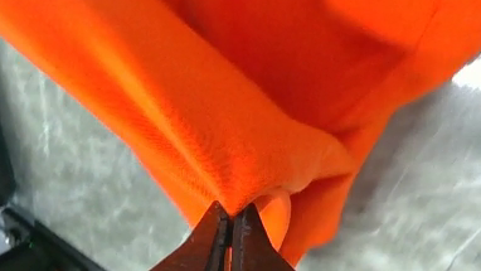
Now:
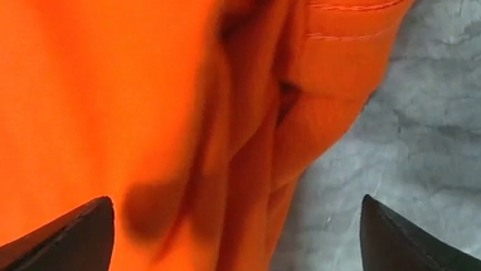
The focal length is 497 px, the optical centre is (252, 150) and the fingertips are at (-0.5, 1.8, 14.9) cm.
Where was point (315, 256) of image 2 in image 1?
[402, 154]
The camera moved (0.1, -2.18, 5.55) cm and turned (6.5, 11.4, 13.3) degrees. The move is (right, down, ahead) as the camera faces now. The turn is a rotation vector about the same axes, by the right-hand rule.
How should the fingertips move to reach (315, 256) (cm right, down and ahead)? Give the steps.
In image 1: (402, 154)
Lens distortion: small
Corrected for the turn = (402, 154) rotated by (-6.5, -11.4, -13.3) degrees = (303, 187)
Disparity in y = 187 - 256 = -69 px
Pixels from centre = 187 - 150 = 37 px
Depth = (focal length · move down - pixels from centre · move ahead) / disparity = (497 · (-2.18) - 37 · 5.55) / (-69) = (-1083.46 - 205.35) / (-69) = -1288.81 / (-69) = 18.7 cm
Right of the camera = (x - centre x) · depth / focal length = (315 - 252) · 18.7 / 497 = 2.4 cm
Down from the camera = (y - centre y) · depth / focal length = (256 - 150) · 18.7 / 497 = 4.0 cm
From the fingertips = (right, down, depth) - fingertips = (2.4, 4.0, 18.7) - (-0.5, 1.8, 14.9) = (2.9, 2.2, 3.8) cm
Between the fingers? no
